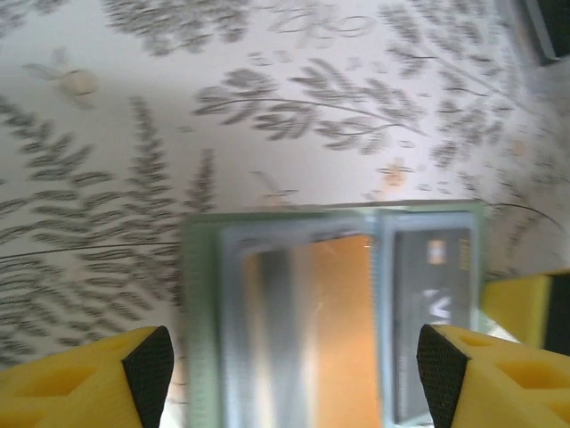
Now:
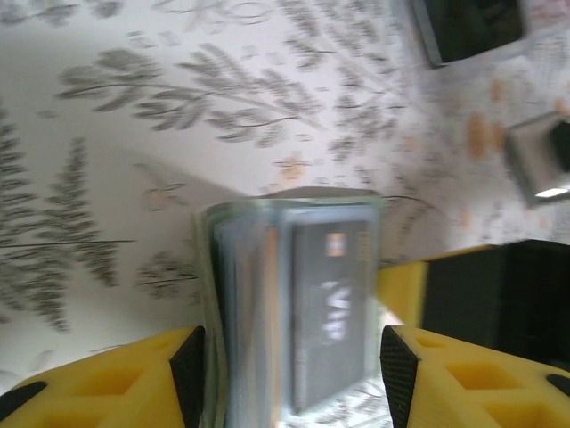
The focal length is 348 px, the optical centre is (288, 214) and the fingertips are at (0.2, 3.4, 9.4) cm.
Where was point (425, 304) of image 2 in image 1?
[547, 323]
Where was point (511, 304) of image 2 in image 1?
out of view
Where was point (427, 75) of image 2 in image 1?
[535, 73]
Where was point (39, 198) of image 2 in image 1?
[177, 202]
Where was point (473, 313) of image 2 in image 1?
out of view
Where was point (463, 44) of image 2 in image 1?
out of view
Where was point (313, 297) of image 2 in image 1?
[415, 304]
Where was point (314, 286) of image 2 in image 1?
[415, 293]
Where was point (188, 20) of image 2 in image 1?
[299, 38]
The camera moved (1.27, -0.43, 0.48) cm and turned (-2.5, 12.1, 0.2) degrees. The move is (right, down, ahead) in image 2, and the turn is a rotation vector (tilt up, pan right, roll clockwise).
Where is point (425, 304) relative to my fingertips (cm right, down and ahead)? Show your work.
Match in image 1: (547, 323)
Lens distortion: small, but the shift is too small to rely on once the turn is undone
Estimated depth ~ 16.5 cm
Right of the camera = (x - centre x) * depth / focal length = (425 - 288) * 16.5 / 348 = 6.5 cm
Down from the camera = (y - centre y) * depth / focal length = (304 - 214) * 16.5 / 348 = 4.3 cm
From the fingertips = (right, down, depth) - fingertips = (6.5, 4.3, 16.5) - (0.2, 3.4, 9.4) = (6.3, 0.9, 7.1) cm
Between the fingers? no
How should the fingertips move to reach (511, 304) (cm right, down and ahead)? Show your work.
Match in image 1: out of view, so can't triangulate
Estimated depth ~ 15.1 cm
Right of the camera = (x - centre x) * depth / focal length = (511 - 288) * 15.1 / 348 = 9.7 cm
Down from the camera = (y - centre y) * depth / focal length = (304 - 214) * 15.1 / 348 = 3.9 cm
From the fingertips = (right, down, depth) - fingertips = (9.7, 3.9, 15.1) - (0.2, 3.4, 9.4) = (9.5, 0.5, 5.7) cm
Between the fingers? no
